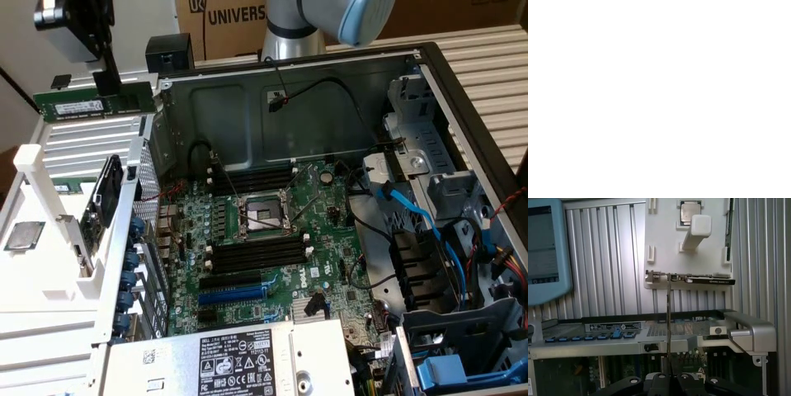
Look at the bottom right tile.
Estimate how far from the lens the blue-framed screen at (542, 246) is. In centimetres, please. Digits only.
36.3
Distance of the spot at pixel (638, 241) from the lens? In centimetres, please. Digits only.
39.2
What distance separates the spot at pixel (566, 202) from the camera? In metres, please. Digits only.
0.398
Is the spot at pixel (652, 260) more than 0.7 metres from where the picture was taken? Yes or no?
No.
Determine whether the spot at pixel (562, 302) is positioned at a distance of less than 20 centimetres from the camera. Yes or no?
No.
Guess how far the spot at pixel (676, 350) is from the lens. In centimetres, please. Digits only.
22.7
